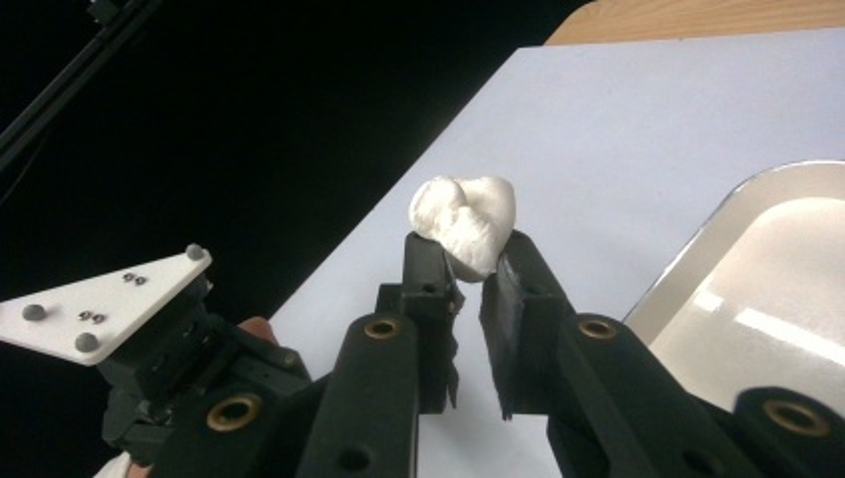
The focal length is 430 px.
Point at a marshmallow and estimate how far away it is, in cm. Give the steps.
Position in the image: (461, 212)
Endpoints: (412, 227), (510, 230)
Size in pixels = √((510 − 412)² + (230 − 227)²) = 98 px
Real size ≈ 2.3 cm
Depth = focal length × real size ÷ size in pixels = 430 × 2.3 ÷ 98 = 10.1 cm
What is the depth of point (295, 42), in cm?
88.4
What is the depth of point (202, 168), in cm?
91.9
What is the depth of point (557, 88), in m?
0.397
